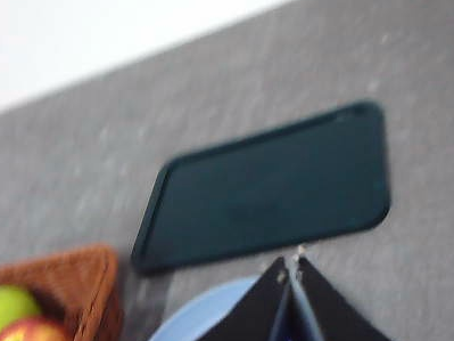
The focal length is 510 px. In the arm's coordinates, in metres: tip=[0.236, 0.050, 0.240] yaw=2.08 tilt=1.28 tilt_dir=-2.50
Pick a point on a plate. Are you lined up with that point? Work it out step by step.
Plate: pixel (192, 326)
Going straight down, the gripper lands: below the image
Gap right in the image ≈ -0.174 m
Gap up in the image ≈ 0.161 m
Image right, in the arm's axes = (cos(yaw), sin(yaw)) = (cos(2.08), sin(2.08)) = (-0.487, 0.873)
Image up, in the arm's axes = (-sin(yaw), cos(yaw)) = (-0.873, -0.487)
Move = gap right * image right + gap up * image up = -0.174 * (-0.487, 0.873) + 0.161 * (-0.873, -0.487) = (-0.056, -0.230) m
New position = tip + move = (0.236, 0.050) + (-0.056, -0.230) = (0.180, -0.180) m
Length of the move = sqrt((-0.056)^2 + (-0.230)^2) = 0.237 m
Lined up (within 0.02 m)? 0.237 >= 0.02, so no
